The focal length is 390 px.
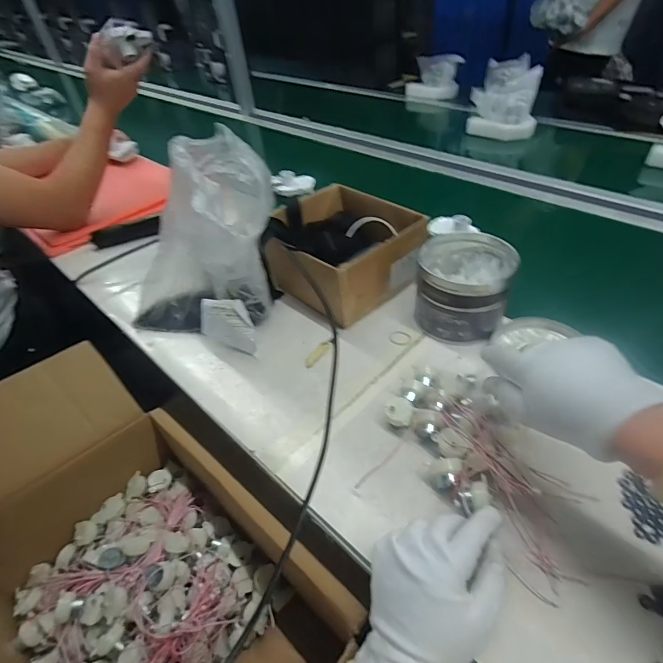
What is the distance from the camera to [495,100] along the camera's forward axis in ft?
3.485

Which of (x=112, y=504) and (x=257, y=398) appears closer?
(x=257, y=398)

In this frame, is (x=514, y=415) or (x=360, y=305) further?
(x=360, y=305)

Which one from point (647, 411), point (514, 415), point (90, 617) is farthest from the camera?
point (90, 617)

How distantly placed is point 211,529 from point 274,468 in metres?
0.231

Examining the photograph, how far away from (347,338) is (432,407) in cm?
17.2

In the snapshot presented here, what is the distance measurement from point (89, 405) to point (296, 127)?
1153 mm

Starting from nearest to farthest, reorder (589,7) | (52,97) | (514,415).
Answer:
(514,415) → (589,7) → (52,97)

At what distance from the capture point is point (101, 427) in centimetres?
57.4

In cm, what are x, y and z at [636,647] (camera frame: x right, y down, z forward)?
(23.4, 24.2, 26.4)

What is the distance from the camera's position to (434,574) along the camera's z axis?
28.1 cm

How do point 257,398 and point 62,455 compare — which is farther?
point 62,455

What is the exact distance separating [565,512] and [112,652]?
0.525 m

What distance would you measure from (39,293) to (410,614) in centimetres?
117.3

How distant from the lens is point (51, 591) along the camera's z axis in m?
0.504

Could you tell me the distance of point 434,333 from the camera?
21.25 inches

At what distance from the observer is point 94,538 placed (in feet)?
1.820

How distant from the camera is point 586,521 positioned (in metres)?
0.333

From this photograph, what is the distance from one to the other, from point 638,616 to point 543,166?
1843 mm

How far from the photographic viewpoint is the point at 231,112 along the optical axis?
1471mm

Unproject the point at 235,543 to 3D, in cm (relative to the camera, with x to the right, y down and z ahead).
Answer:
(-13.3, 29.8, 53.2)

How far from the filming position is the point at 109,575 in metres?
0.499

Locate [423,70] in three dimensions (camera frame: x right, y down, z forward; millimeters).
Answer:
(334, -925, 1424)
